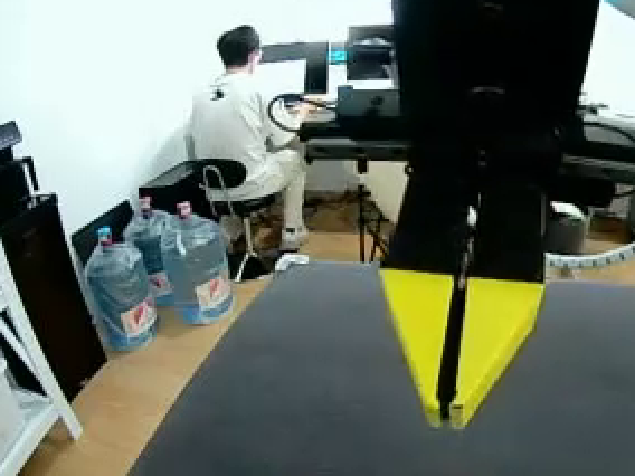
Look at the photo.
Prompt: If I drew a straight line from pixel (x=332, y=389) to pixel (x=439, y=318), how long would it be (m)?
Response: about 0.32 meters

Prompt: Estimate depth: pixel (x=439, y=318). Measure in m.
Response: about 0.12 meters

Prompt: Range to pixel (x=249, y=177) (m)?
Response: about 2.13 meters

